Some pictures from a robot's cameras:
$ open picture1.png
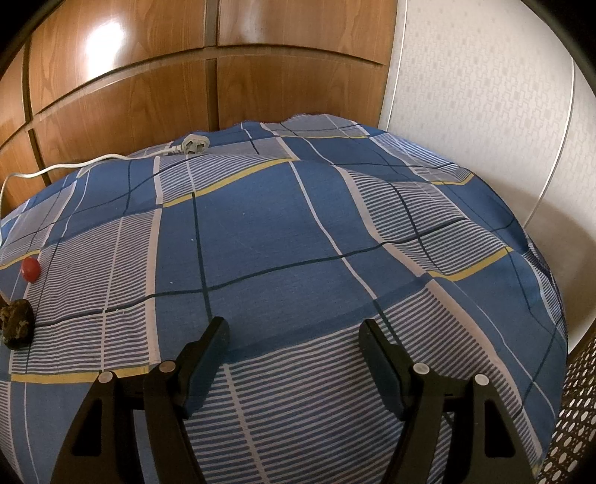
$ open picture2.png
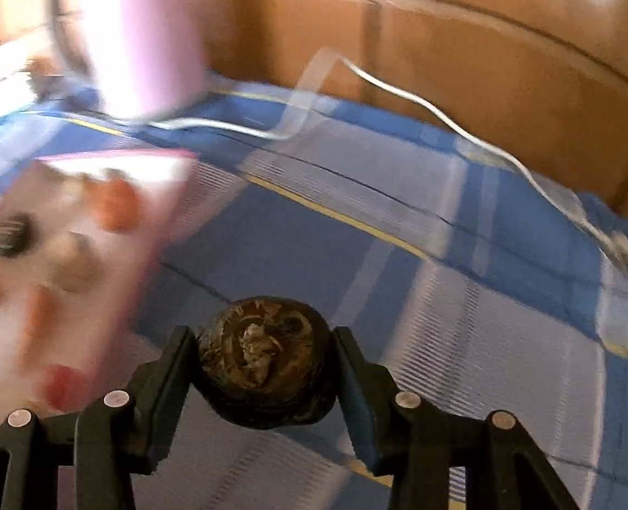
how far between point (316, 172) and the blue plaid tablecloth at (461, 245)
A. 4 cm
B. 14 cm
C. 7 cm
B.
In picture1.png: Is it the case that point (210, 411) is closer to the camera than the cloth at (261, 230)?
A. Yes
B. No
A.
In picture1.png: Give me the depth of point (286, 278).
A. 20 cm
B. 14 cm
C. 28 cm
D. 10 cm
B.
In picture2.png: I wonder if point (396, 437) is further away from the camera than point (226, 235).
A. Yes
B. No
B.
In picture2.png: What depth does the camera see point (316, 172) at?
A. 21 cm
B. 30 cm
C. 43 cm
B.
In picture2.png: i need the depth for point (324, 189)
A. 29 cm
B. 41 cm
A.
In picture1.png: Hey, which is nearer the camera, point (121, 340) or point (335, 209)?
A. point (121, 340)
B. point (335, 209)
A.
